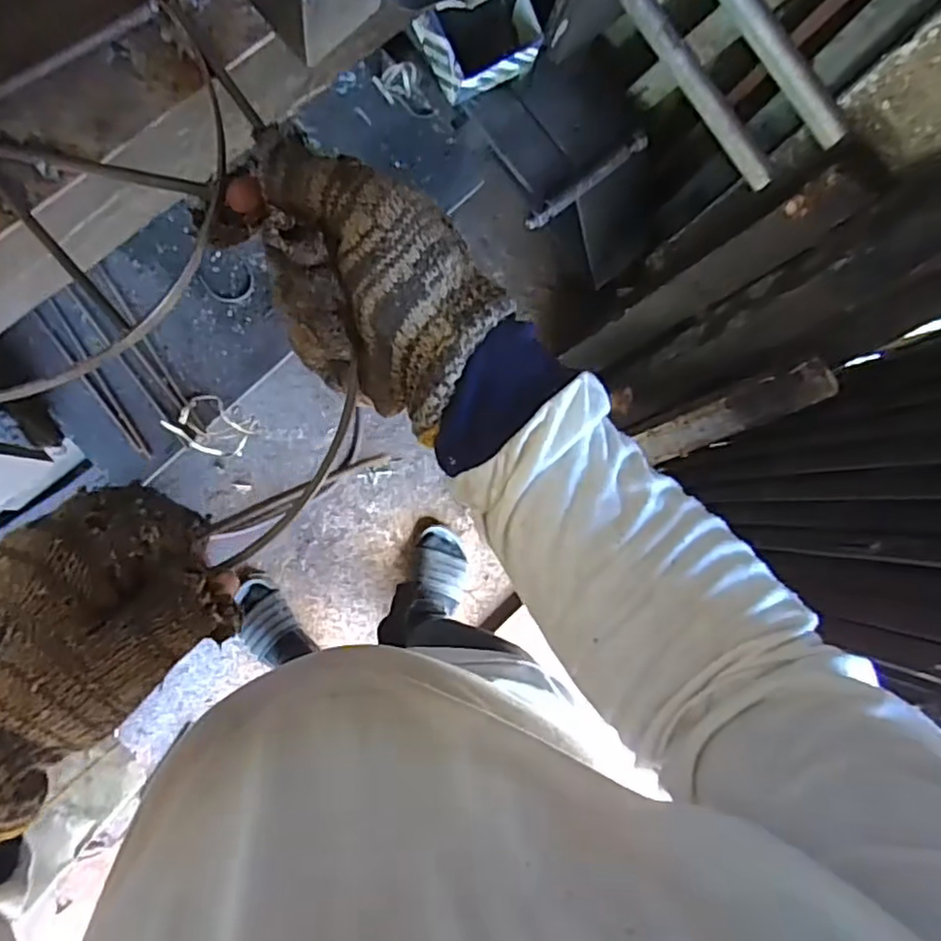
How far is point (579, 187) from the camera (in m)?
0.914
